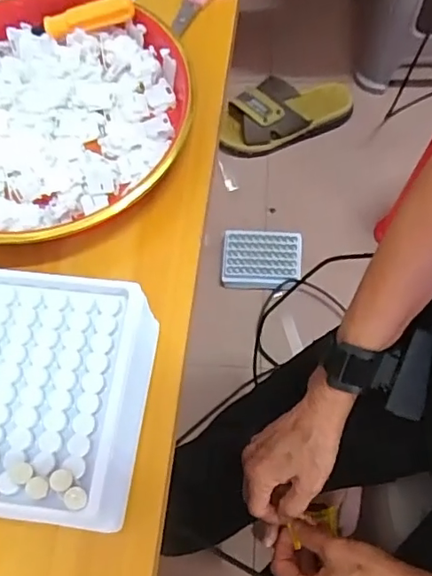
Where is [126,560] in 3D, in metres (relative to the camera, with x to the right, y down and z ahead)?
(-0.051, 0.153, 0.281)

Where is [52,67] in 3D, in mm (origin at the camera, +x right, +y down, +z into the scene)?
(-119, -156, 436)

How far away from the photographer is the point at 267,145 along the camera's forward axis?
1043mm

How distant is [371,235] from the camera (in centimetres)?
99.0

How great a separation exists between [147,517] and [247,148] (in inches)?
33.30

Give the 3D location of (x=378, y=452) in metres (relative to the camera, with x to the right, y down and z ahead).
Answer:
(0.149, 0.151, 0.465)

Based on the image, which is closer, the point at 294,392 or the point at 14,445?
the point at 14,445

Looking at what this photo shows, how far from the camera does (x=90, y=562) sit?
28.2cm

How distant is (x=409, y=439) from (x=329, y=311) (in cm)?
41.4

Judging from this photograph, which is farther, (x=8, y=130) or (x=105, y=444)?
(x=8, y=130)

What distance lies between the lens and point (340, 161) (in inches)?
41.44

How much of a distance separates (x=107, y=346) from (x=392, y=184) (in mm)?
860

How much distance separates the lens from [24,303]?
314 mm

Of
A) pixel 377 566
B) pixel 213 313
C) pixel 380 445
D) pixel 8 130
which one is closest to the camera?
pixel 377 566

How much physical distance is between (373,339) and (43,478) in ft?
0.82

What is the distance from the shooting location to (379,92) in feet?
3.58

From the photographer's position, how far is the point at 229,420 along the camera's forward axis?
52.3cm

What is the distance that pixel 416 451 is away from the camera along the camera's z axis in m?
0.45

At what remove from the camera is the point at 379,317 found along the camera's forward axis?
0.39 metres

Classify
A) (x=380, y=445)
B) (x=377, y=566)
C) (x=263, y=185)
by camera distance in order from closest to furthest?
(x=377, y=566) < (x=380, y=445) < (x=263, y=185)

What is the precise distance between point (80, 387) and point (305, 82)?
97.1 cm

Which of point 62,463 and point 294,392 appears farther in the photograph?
point 294,392

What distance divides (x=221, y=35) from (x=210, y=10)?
1.07 inches
